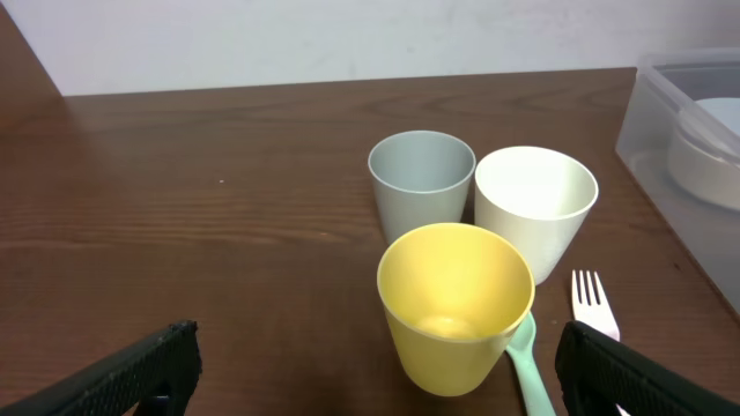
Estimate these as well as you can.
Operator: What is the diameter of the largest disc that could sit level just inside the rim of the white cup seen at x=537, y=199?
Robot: around 0.07 m
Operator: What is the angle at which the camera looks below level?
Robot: around 41 deg
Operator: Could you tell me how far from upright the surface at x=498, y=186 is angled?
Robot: around 14 deg
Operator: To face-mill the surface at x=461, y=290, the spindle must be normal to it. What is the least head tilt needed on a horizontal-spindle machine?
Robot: around 5 deg
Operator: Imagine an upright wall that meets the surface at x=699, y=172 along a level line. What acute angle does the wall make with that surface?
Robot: around 7 deg
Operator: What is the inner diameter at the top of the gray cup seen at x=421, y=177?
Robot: around 0.07 m
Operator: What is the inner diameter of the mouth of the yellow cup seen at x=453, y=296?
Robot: around 0.07 m
